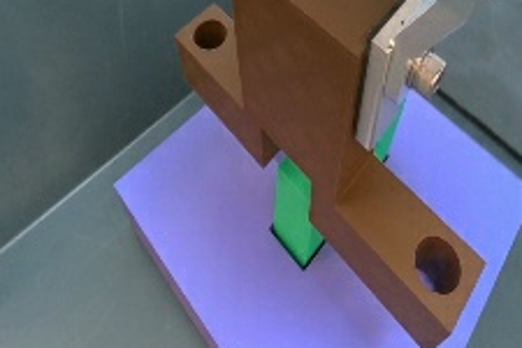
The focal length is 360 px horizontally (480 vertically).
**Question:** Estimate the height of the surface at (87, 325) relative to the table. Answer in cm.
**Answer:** 0.0

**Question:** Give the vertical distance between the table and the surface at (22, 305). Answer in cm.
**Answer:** 0.0

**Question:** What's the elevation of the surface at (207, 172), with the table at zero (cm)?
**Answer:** 5.2

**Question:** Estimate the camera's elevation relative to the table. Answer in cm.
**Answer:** 28.5

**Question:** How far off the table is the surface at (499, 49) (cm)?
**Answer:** 5.0

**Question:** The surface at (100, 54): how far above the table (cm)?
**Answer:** 6.6

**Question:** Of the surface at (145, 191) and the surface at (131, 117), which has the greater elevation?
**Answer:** surface at (145, 191)

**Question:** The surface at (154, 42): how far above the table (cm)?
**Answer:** 5.2

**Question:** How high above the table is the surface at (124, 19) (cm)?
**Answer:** 7.7

